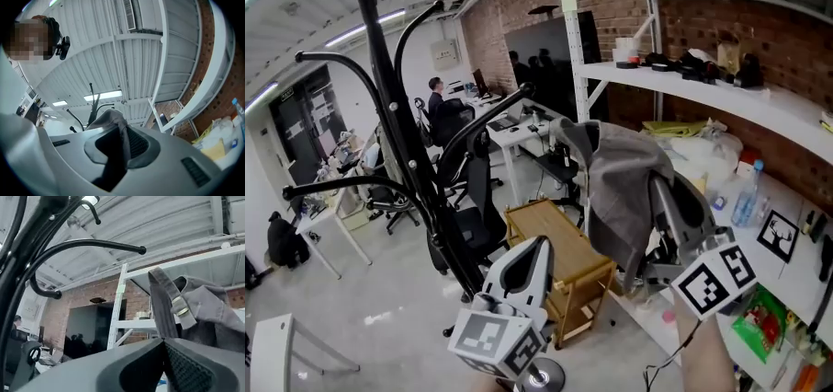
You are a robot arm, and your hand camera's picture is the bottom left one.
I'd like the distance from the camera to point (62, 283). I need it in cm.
Point (62, 283) sits 353.4 cm from the camera.
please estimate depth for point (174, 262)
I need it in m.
In this image, the depth of point (174, 262) is roughly 0.764 m.
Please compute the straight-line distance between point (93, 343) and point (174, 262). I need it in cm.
The estimated distance from point (174, 262) to point (93, 343) is 115.6 cm.
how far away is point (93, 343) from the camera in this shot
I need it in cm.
Point (93, 343) appears at a camera distance of 129.7 cm.
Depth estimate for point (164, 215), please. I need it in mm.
The depth of point (164, 215) is 1342 mm.
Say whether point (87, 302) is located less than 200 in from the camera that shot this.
Yes.
